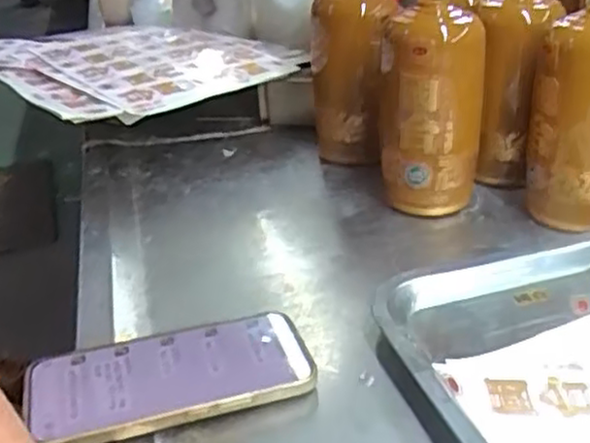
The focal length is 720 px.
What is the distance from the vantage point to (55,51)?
32.52 inches

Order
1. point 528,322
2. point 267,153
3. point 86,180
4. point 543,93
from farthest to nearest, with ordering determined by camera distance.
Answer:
point 267,153
point 86,180
point 543,93
point 528,322

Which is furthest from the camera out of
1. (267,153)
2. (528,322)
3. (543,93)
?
(267,153)

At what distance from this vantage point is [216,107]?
2.716 feet

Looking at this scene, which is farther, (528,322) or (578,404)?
(528,322)

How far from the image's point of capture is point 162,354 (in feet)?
1.46

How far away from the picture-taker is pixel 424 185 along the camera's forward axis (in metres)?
0.59

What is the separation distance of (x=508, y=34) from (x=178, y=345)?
388 mm

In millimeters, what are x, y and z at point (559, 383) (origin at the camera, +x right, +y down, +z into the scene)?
(155, 95, 423)

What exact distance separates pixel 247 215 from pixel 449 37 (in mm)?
230

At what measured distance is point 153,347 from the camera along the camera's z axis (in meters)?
0.45

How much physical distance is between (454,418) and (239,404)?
11.9 centimetres

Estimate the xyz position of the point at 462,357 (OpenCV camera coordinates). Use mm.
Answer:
(102, 82, 438)

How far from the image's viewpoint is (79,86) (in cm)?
72.9

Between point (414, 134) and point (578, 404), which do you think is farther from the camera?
point (414, 134)

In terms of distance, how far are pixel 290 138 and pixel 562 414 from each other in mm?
467

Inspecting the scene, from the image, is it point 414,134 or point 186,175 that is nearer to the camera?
point 414,134

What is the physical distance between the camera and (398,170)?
1.963ft

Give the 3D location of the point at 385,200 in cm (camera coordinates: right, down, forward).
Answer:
(7.9, -1.8, 62.5)

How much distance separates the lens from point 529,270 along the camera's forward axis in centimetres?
51.4

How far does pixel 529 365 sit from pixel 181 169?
0.41 m

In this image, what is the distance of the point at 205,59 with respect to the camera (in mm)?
818

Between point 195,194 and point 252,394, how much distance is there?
0.29 metres
